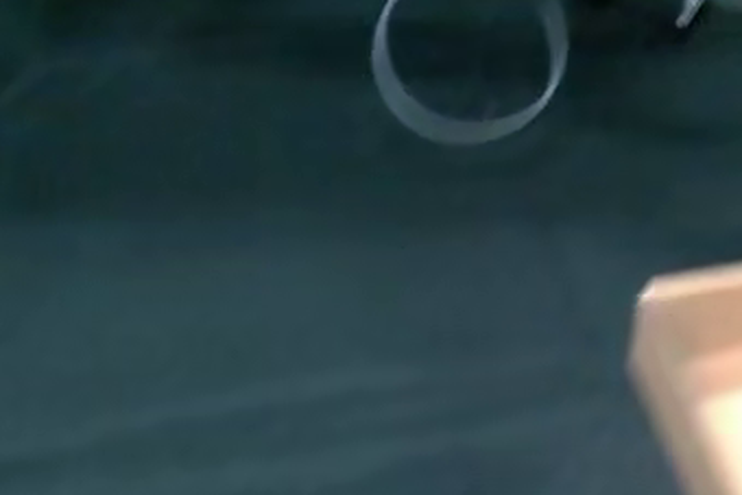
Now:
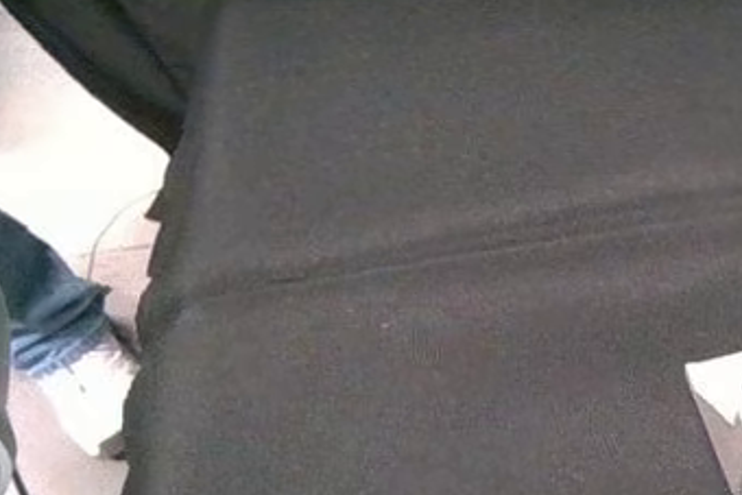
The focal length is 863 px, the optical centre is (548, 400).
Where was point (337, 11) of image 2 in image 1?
[84, 226]
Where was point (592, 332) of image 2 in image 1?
out of view
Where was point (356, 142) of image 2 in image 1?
[87, 344]
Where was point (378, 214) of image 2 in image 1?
[99, 409]
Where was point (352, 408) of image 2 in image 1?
out of view
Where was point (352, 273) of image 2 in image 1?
[69, 462]
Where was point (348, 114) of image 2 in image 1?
[82, 318]
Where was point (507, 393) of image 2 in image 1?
out of view
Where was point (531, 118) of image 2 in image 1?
[244, 324]
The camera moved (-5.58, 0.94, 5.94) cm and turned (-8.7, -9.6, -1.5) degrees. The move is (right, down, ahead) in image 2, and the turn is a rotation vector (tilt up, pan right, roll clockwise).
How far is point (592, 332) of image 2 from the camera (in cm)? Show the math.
Same point in image 1: out of view, so can't triangulate
Depth ~ 24.7 cm
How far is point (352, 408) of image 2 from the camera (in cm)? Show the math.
Same point in image 1: out of view, so can't triangulate
Depth ~ 24.2 cm
